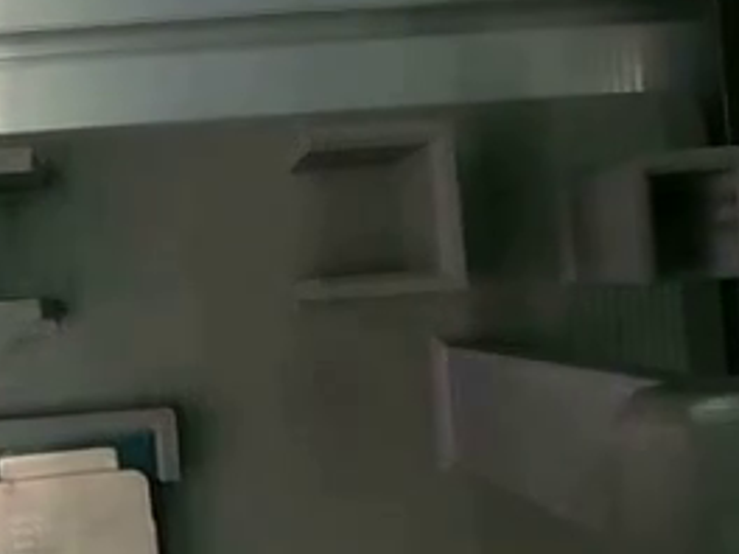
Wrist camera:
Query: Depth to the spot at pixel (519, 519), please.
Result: 29 centimetres
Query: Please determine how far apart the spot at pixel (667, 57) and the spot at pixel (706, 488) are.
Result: 18 centimetres
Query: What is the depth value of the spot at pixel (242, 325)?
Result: 28 centimetres
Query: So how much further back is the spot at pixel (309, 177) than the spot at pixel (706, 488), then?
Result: 13 centimetres
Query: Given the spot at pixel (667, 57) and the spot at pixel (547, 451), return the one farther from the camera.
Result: the spot at pixel (667, 57)
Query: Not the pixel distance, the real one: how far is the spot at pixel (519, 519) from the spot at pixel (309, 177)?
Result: 10 centimetres
